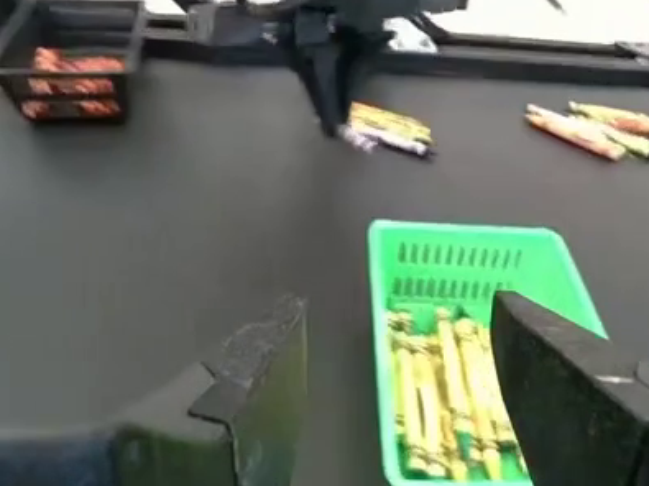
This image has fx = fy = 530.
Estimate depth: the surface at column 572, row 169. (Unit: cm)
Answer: About 46.2 cm from the camera.
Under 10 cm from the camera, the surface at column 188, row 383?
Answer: Yes
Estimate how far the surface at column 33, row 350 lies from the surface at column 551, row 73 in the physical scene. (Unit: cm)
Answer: Roughly 55.7 cm.
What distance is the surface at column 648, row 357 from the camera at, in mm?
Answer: Approximately 319 mm.
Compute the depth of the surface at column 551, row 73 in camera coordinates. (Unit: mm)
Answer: The surface at column 551, row 73 sits about 581 mm away.
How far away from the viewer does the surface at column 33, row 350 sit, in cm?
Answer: It's about 30.4 cm away.
